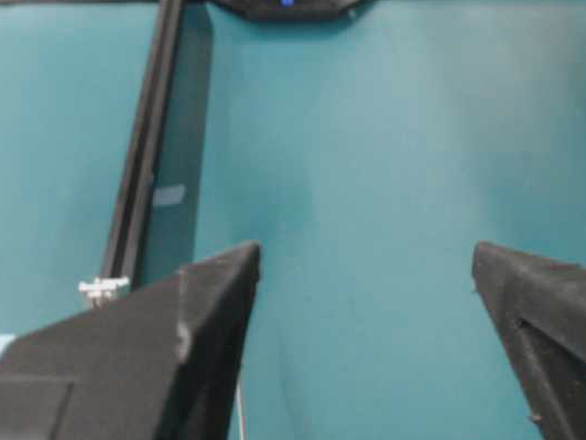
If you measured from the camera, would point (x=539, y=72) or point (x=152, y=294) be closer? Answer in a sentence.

In this photo, of point (x=539, y=72) and point (x=152, y=294), the one closer to the camera is point (x=152, y=294).

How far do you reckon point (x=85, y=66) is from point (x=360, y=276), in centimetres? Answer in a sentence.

The actual distance between point (x=85, y=66) and point (x=360, y=276) is close to 33.8 centimeters.

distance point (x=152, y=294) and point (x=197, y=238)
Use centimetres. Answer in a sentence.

distance from point (x=152, y=294) to point (x=197, y=238) is roughly 38.1 centimeters

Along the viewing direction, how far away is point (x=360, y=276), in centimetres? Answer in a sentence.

The camera sees point (x=360, y=276) at a depth of 45.7 centimeters.

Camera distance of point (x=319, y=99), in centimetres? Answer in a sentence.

The distance between the lens and point (x=319, y=99) is 59.8 centimeters.

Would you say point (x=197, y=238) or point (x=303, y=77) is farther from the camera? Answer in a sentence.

Checking point (x=197, y=238) against point (x=303, y=77), the farther from the camera turns out to be point (x=303, y=77).

